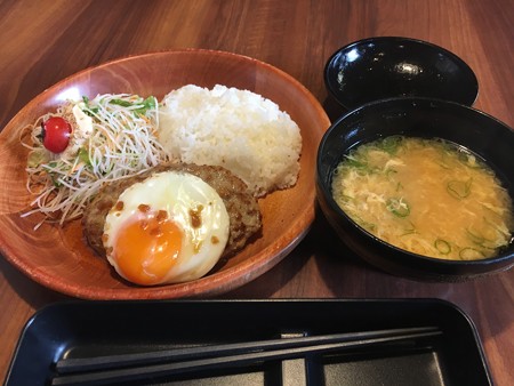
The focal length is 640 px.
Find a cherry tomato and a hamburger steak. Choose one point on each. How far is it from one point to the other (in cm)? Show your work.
Cherry tomato: at (56, 134), depth ≈ 42.7 cm
Hamburger steak: at (213, 177), depth ≈ 41.0 cm
Difference in the image plane ≈ 11.0 cm
Depth difference = 42.7 - 41.0 = 1.7 cm
Distance = √(difference in the image plane² + depth difference²) = √(11.0² + 1.7²) = 11.1 cm
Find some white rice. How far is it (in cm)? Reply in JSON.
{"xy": [232, 135], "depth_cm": 44.7}
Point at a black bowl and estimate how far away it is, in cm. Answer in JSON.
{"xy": [398, 72], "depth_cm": 47.8}
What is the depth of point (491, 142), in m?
0.378
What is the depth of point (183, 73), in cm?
49.6
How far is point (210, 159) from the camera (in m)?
0.446
